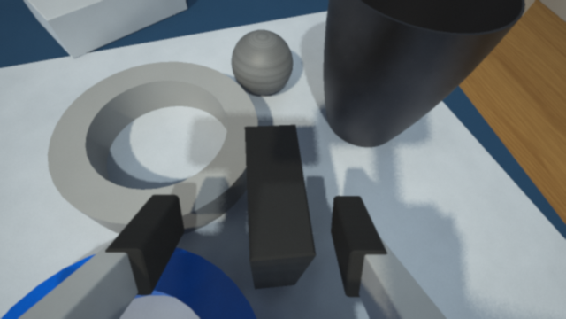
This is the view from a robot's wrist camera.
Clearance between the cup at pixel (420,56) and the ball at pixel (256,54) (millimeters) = 24 millimeters
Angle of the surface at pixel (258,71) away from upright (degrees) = 26 degrees
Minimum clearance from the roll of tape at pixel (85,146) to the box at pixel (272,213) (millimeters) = 4 millimeters
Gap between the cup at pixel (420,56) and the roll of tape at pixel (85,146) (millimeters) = 44 millimeters
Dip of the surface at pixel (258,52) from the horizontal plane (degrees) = 33 degrees
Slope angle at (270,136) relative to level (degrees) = 0 degrees
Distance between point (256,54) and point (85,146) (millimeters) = 109 millimeters
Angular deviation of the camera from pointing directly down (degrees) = 32 degrees
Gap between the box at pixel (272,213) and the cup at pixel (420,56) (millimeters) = 44 millimeters
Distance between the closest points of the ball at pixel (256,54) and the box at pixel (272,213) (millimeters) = 69 millimeters
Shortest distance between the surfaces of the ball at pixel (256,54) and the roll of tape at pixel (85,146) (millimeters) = 6 millimeters
